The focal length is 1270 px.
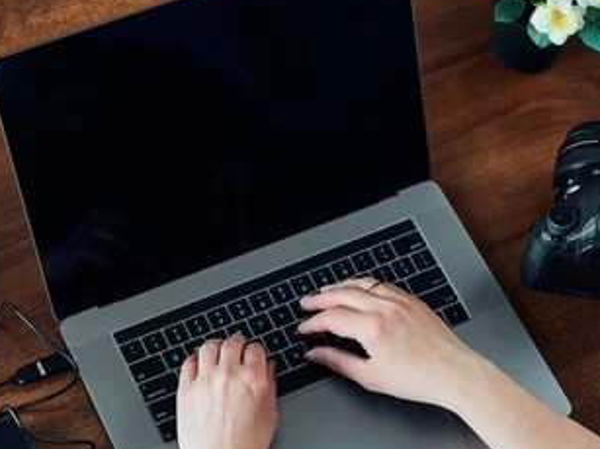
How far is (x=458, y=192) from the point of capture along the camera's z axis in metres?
1.28

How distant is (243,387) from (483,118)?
16.2 inches

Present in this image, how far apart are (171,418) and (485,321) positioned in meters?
0.31

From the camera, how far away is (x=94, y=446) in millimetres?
1112

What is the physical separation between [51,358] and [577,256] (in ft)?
1.60

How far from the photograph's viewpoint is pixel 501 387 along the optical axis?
3.67ft

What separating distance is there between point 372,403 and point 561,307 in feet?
0.70

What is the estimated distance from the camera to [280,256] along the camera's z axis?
1210 mm

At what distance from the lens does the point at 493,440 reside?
3.61ft

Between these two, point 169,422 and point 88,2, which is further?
point 88,2

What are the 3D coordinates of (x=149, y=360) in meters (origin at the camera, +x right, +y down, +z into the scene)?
(-0.14, 0.12, 1.14)

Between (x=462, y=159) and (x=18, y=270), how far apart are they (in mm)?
457

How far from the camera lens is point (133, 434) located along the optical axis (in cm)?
111

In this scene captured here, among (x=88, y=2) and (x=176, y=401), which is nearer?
(x=176, y=401)

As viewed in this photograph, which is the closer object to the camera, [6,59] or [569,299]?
[6,59]

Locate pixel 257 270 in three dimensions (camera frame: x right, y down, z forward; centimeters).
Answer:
(-4, 4, 120)

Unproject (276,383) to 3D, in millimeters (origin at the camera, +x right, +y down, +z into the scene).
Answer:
(-21, 144, 1141)

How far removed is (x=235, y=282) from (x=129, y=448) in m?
0.19

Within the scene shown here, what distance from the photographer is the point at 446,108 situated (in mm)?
1328

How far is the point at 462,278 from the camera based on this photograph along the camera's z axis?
1216 millimetres

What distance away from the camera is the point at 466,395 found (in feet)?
3.65
